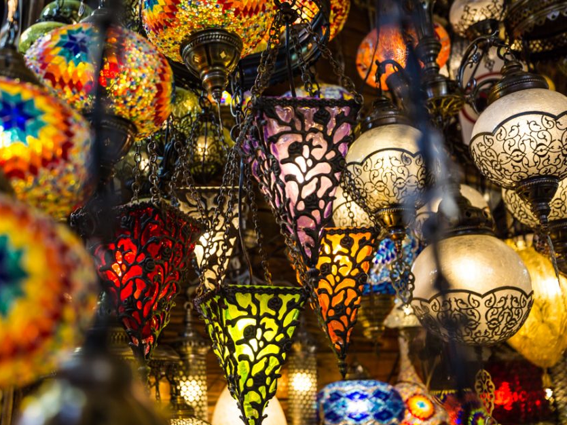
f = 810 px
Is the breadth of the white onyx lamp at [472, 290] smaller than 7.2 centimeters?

nope

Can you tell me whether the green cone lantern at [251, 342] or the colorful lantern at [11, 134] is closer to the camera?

the colorful lantern

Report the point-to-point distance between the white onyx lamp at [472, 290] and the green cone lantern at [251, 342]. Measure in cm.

around 38.1 centimeters

